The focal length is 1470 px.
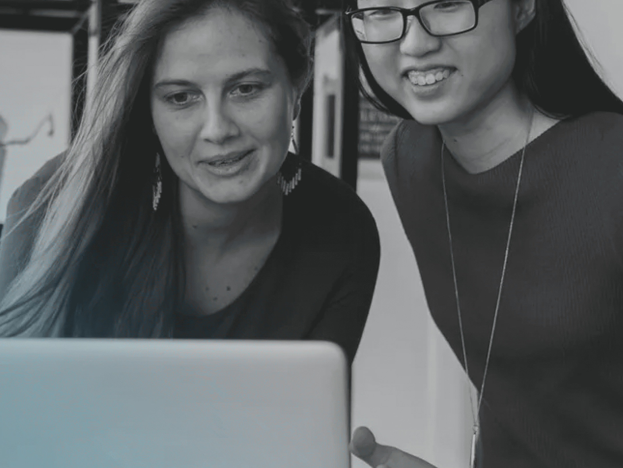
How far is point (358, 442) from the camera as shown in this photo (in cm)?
122

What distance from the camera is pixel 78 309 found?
2.03m

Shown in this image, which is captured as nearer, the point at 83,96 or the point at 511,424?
the point at 511,424

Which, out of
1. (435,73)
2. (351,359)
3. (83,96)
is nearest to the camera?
(435,73)

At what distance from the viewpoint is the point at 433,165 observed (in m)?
2.09

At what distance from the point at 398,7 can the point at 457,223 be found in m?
0.34

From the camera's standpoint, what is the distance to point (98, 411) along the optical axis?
108cm

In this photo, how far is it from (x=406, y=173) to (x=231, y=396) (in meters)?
1.13

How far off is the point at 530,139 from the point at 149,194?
53 cm

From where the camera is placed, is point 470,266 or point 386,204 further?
point 386,204

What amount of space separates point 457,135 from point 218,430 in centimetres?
100

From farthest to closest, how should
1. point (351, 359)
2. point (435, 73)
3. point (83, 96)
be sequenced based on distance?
point (83, 96) > point (351, 359) > point (435, 73)

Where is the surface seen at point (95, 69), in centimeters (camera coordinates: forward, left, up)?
(295, 43, 33)

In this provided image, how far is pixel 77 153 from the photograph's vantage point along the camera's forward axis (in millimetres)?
2055

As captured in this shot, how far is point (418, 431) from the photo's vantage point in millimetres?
3373

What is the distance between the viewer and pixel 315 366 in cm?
105

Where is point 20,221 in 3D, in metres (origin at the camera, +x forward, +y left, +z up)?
(2.10, 0.42, 0.02)

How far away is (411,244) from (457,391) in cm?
110

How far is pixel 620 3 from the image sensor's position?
3437 millimetres

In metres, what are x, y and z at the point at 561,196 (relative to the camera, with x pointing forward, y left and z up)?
(1.92, -0.32, 0.05)

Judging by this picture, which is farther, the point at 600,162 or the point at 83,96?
the point at 83,96

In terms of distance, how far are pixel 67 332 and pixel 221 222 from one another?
0.86 feet

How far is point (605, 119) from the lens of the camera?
1.94m
